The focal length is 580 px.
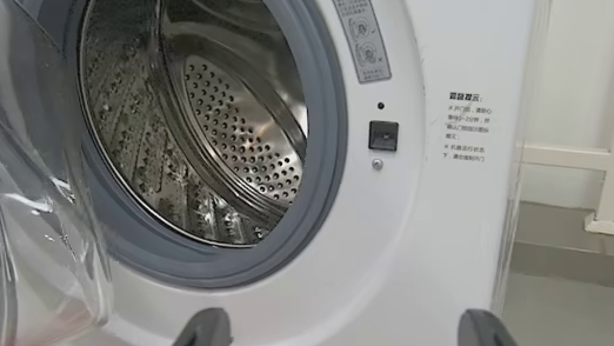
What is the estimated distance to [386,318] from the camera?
479 millimetres

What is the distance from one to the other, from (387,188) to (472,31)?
0.133 m

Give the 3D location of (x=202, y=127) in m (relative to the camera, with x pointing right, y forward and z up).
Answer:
(-0.166, 0.949, 0.068)

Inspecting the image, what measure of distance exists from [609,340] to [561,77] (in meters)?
0.625

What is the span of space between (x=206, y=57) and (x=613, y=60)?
904mm

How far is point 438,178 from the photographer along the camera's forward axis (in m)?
0.431

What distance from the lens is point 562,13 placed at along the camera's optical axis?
1.314 m

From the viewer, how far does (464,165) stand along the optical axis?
16.61 inches

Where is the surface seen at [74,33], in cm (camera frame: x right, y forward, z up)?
(-23.4, 62.0, 13.6)

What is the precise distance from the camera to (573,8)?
4.308 feet

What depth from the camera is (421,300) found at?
1.518ft

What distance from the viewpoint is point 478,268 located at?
438mm

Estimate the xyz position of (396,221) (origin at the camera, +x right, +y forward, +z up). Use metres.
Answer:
(0.072, 0.471, -0.040)

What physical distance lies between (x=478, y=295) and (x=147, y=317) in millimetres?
354

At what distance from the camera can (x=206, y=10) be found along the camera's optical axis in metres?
0.890

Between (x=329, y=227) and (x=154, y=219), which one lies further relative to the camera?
(x=154, y=219)

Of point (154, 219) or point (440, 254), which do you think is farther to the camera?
point (154, 219)

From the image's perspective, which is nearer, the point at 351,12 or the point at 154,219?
the point at 351,12

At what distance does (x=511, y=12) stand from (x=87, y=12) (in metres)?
0.422

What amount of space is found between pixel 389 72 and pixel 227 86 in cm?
51.4

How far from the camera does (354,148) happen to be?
47.2 cm
